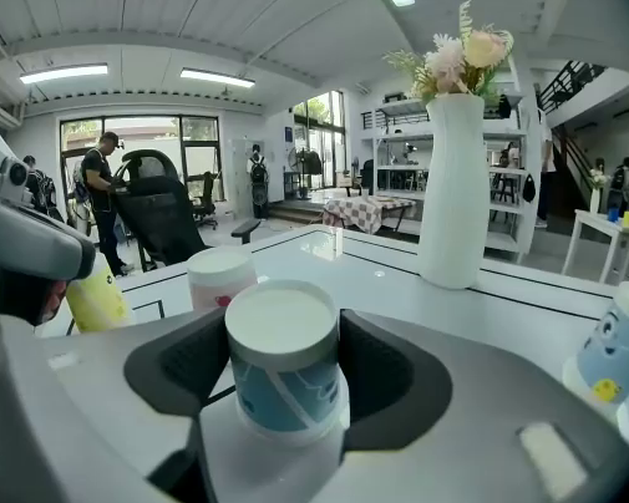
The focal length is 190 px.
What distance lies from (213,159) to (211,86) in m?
1.766

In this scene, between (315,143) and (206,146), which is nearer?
(206,146)

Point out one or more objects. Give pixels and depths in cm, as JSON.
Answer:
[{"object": "blue cup", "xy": [287, 387], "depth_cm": 7.4}]

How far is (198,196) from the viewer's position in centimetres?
349.3

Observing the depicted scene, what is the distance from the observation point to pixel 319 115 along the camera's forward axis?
16.085 feet

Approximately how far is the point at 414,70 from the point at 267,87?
4.354 m

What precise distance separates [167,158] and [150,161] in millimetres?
78

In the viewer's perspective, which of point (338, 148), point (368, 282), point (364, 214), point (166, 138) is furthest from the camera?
point (338, 148)

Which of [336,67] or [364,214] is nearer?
[364,214]

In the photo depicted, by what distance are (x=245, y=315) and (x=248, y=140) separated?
4571 millimetres

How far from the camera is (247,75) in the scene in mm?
2322

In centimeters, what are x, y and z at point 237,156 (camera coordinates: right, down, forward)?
(-167.9, -207.9, 355.8)

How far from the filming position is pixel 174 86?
6.779 feet

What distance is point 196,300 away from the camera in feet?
0.428

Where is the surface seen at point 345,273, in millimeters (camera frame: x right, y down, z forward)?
(47, 33, 289)

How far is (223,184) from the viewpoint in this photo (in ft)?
13.611

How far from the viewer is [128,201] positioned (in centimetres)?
49.1

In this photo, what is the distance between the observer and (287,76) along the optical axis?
235.7cm
